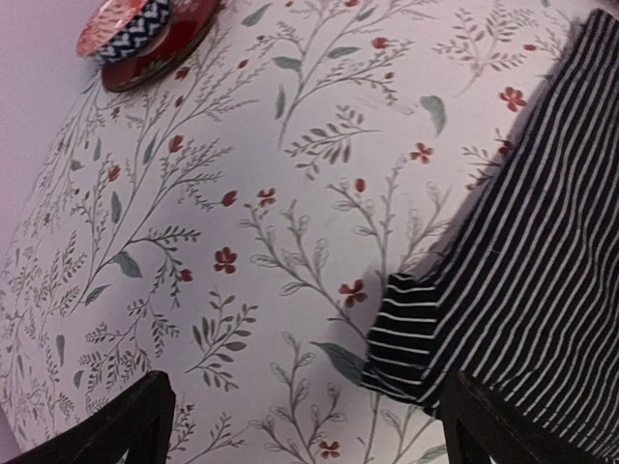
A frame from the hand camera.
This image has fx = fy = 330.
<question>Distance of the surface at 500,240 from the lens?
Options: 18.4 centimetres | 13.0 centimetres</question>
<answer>13.0 centimetres</answer>
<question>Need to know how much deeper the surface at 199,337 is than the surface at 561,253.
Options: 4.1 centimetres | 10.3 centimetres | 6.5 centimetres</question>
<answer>6.5 centimetres</answer>
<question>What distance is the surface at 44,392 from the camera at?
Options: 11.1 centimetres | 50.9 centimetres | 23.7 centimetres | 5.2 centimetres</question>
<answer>23.7 centimetres</answer>
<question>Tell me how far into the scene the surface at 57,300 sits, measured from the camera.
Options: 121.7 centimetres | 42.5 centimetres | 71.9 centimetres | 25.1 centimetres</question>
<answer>25.1 centimetres</answer>
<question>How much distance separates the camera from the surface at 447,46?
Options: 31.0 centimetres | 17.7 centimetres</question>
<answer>17.7 centimetres</answer>
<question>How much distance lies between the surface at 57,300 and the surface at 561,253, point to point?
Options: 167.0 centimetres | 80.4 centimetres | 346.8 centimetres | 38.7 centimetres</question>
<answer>38.7 centimetres</answer>
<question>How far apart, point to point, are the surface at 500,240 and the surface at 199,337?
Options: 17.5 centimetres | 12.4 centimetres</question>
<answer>17.5 centimetres</answer>
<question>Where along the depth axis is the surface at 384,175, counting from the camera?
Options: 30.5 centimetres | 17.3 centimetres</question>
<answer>17.3 centimetres</answer>
